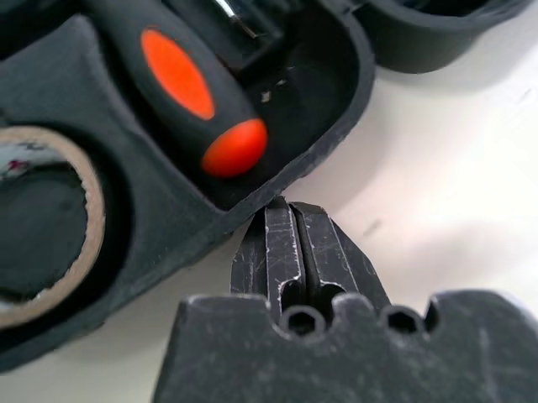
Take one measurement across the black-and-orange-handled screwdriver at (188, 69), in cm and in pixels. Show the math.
Real size ≈ 2.5 cm
Endpoints: (146, 99), (212, 53)
Size in the image = √((212 - 146)² + (99 - 53)²) = 80 px
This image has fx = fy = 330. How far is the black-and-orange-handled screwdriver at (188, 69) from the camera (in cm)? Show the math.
Distance = focal length × real size / size in the image = 330 × 2.5 / 80 = 10.3 cm
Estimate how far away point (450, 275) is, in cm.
10.3
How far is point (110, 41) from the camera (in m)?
0.105
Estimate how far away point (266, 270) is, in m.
0.064
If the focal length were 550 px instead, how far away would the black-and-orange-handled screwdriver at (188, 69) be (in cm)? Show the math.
Distance = focal length × real size / size in the image = 550 × 2.5 / 80 = 17.2 cm
